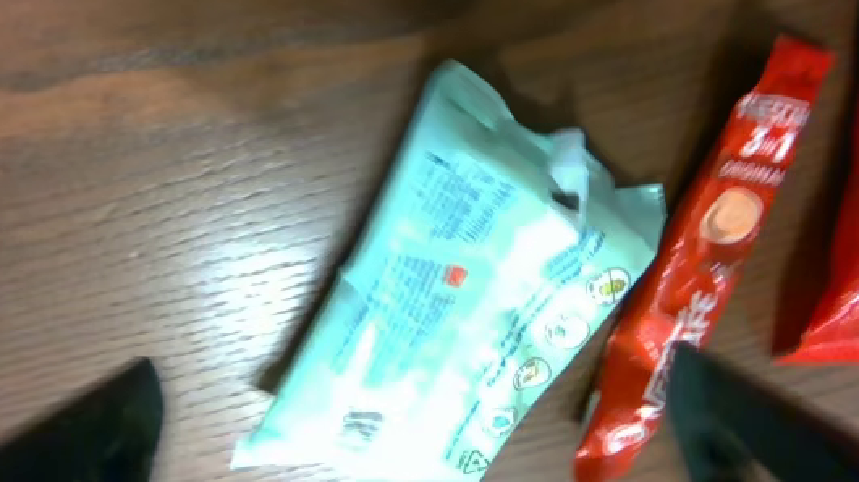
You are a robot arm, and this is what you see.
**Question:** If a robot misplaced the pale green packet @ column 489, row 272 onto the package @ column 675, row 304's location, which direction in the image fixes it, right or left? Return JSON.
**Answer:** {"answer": "left"}

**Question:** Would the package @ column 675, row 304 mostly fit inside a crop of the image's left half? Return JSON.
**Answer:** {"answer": "no"}

